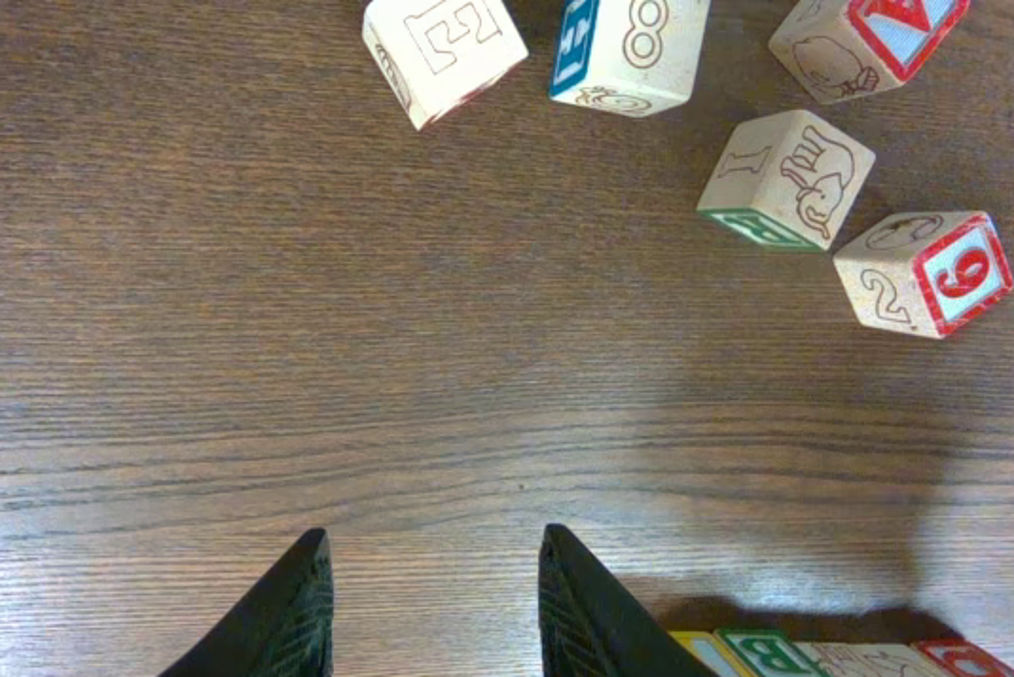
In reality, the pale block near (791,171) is four centimetres wide.
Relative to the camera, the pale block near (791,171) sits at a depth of seventeen centimetres.
